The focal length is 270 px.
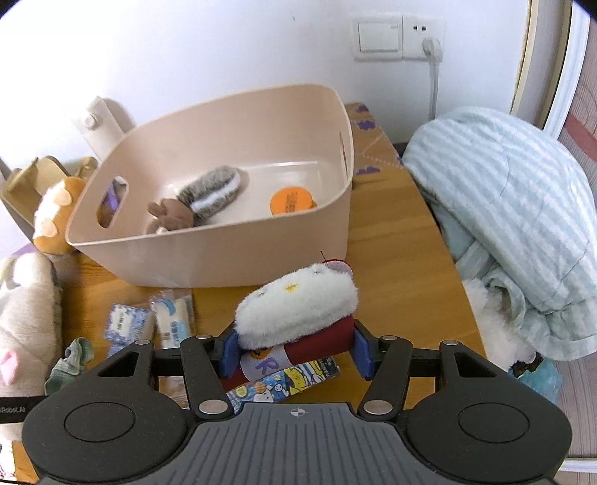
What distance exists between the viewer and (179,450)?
0.136ft

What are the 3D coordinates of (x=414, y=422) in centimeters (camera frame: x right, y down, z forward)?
(2.4, 3.5, 5.0)

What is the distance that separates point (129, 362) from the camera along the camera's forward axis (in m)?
0.076

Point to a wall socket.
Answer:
[418,38]

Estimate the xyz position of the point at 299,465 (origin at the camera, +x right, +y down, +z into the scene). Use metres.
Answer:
(-0.001, 0.037, 0.041)

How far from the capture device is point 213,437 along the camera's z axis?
4.6cm

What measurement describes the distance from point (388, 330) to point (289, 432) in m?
0.196

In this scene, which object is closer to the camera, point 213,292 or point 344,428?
point 344,428

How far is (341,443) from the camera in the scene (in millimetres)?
46

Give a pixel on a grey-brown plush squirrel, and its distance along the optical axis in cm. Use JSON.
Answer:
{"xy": [201, 205], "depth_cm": 32.8}

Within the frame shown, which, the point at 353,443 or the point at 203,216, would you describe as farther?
the point at 203,216

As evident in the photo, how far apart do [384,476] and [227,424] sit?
3.4 cm

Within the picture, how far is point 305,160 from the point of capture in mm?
361

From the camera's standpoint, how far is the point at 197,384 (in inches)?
2.59

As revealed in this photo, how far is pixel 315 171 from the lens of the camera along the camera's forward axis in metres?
0.351

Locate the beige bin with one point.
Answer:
[209,257]

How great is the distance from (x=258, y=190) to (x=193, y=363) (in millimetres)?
305

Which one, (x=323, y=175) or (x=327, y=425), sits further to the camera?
(x=323, y=175)

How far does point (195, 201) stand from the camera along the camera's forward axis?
1.082 feet
